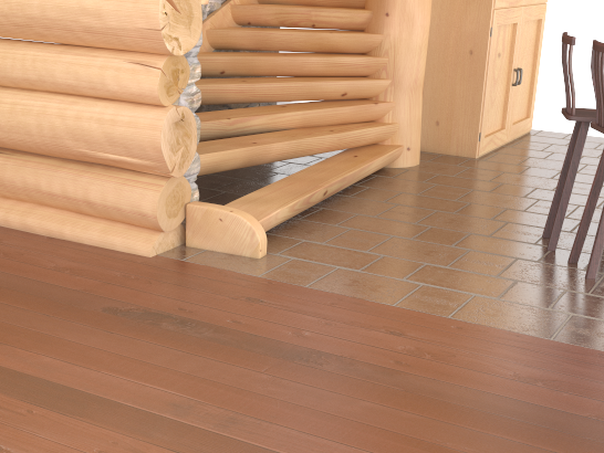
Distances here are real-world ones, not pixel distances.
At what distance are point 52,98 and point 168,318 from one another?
1894 millimetres

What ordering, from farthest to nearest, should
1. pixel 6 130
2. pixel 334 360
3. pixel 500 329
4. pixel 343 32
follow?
1. pixel 343 32
2. pixel 6 130
3. pixel 500 329
4. pixel 334 360

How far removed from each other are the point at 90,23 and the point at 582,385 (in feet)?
10.9

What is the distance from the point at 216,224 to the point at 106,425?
2.36 meters

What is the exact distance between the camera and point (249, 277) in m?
5.50

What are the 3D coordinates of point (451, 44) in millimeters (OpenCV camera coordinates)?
(1338, -1628, 9015)

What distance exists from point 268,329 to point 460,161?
15.1 ft

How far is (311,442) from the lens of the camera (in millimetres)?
3661

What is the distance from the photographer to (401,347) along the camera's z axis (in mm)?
4622

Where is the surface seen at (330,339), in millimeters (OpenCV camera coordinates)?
(134, 541, 4670)

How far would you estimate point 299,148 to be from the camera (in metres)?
7.32

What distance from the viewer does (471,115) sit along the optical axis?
9068 mm

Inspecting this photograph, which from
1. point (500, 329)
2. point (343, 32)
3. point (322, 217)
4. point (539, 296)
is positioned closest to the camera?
point (500, 329)

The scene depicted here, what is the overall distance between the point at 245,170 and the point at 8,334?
12.8 ft

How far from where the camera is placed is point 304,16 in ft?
27.7

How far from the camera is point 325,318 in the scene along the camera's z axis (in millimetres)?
4938

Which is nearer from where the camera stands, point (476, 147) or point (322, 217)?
point (322, 217)

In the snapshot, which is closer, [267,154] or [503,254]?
[503,254]

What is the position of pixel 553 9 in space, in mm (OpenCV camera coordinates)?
(3215, -2778, 12995)

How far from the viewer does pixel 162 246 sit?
5.87 metres

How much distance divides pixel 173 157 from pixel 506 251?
218 centimetres

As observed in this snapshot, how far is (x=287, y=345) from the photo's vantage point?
457 centimetres
